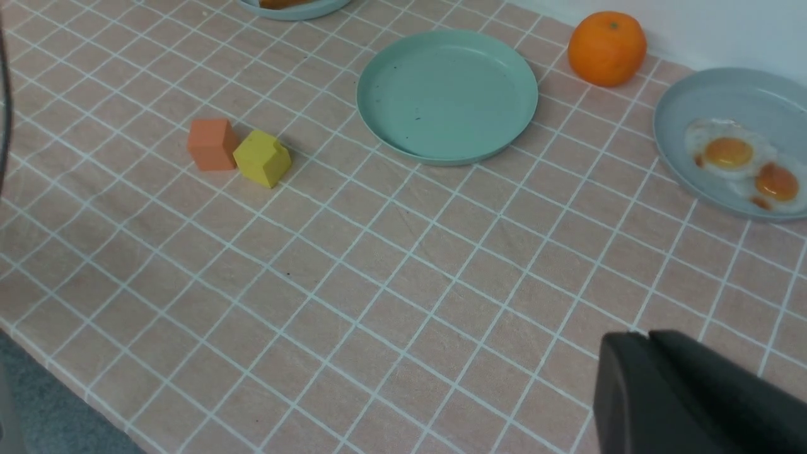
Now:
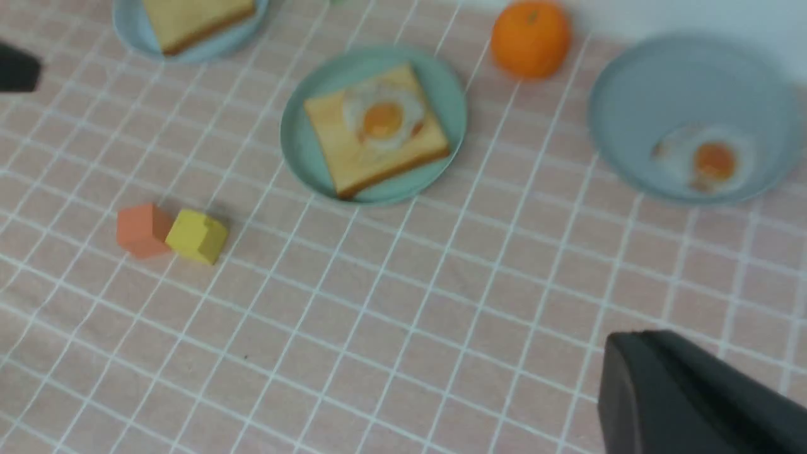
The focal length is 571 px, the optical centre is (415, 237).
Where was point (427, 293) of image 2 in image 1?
[474, 250]
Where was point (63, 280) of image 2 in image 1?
[123, 176]
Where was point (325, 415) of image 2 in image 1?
[356, 341]
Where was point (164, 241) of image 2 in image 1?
[232, 154]
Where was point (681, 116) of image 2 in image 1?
[743, 140]
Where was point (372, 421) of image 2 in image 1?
[402, 355]
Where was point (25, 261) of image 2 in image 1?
[91, 153]
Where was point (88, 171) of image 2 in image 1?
[168, 89]
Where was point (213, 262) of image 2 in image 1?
[272, 186]
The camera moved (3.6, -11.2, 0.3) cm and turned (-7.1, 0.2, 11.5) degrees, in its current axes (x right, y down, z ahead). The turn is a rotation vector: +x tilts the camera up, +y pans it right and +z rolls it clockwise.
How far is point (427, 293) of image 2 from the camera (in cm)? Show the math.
Match in image 1: (474, 250)
Lens distortion: small
Without the rotation = (474, 250) rotated by (7.1, -0.2, -11.5) degrees = (467, 168)
Disparity in y = 168 - 293 = -125 px
Pixels from centre = 168 - 237 = -69 px
Depth = (focal length * move down - pixels from centre * move ahead) / disparity = (571 * (-11.2) - (-69) * 0.3) / (-125) = (-6395.2 - (-20.7)) / (-125) = -6374.5 / (-125) = 51.0 cm
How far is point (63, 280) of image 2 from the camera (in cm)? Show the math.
Match in image 1: (123, 176)
Lens distortion: small
Without the rotation = (123, 176) rotated by (7.1, -0.2, -11.5) degrees = (103, 165)
Disparity in y = 165 - 280 = -115 px
Pixels from centre = 165 - 237 = -72 px
Depth = (focal length * move down - pixels from centre * move ahead) / disparity = (571 * (-11.2) - (-72) * 0.3) / (-115) = (-6395.2 - (-21.6)) / (-115) = -6373.6 / (-115) = 55.4 cm
